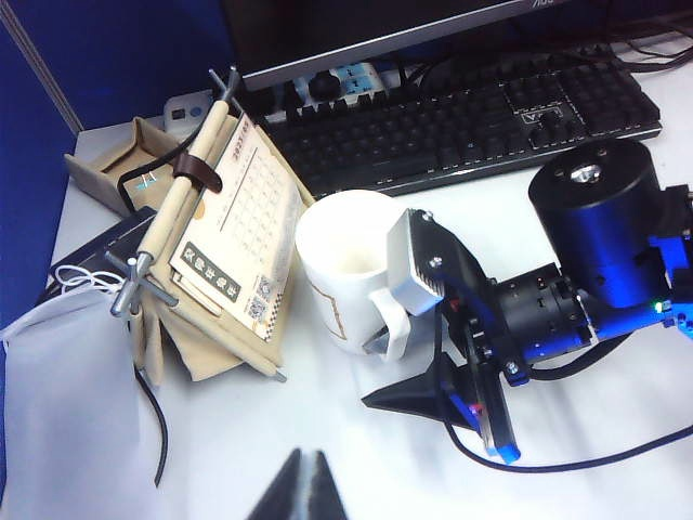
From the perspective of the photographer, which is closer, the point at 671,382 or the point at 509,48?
the point at 671,382

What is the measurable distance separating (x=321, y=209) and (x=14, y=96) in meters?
0.392

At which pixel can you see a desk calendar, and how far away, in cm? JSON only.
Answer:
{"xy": [222, 233], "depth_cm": 38.3}

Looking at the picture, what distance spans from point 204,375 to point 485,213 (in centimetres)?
31.8

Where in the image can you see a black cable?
(164, 426)

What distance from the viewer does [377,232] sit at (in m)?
0.355

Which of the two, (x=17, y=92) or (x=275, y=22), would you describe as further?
(x=17, y=92)

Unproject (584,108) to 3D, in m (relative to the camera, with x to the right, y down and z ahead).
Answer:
(0.248, -0.166, 0.536)

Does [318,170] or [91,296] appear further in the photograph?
[318,170]

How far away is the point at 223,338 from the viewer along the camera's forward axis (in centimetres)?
36.5

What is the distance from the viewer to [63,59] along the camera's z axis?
0.587 meters

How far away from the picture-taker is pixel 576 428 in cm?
37.2

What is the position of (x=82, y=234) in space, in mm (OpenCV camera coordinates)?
(-303, -30, 549)

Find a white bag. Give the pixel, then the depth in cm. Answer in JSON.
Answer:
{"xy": [65, 390], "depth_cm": 39.1}

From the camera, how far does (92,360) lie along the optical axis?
405 mm

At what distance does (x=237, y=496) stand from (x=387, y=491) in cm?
11.1

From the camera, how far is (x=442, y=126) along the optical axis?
0.543m

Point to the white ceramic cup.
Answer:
(341,271)

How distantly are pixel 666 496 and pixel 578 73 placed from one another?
1.443ft

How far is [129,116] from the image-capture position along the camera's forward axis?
664 mm

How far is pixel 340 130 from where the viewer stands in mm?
557
